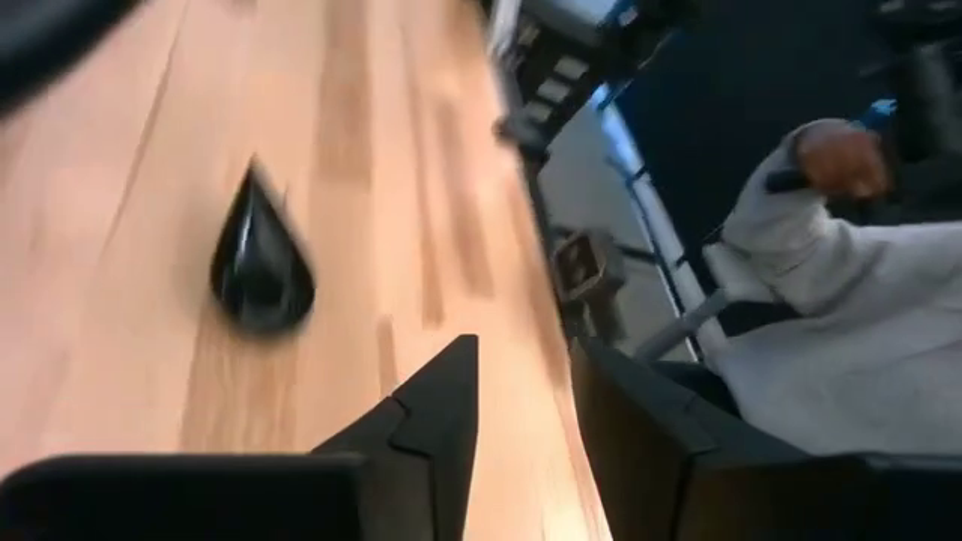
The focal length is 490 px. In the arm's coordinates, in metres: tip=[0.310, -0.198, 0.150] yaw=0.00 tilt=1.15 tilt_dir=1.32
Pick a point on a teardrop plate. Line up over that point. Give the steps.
Teardrop plate: at (259, 271)
Where the gripper would land: (336, 531)
Error right in the picture ≈ -0.069 m
Error up in the picture ≈ 0.110 m
Picture right, in the arm's axes = (cos(yaw), sin(yaw)) = (cos(0.00), sin(0.00)) = (1.000, 0.000)
Picture up, in the arm's axes = (-sin(yaw), cos(yaw)) = (0.000, 1.000)
Move = error right * picture right + error up * picture up = -0.069 * (1.000, 0.000) + 0.110 * (0.000, 1.000) = (-0.069, 0.110) m
Target = tip + move = (0.310, -0.198) + (-0.069, 0.110) = (0.241, -0.088) m
Distance to move = sqrt((-0.069)^2 + 0.110^2) = 0.130 m
Lined up before moving (within 0.02 m)? 0.130 >= 0.02, so no
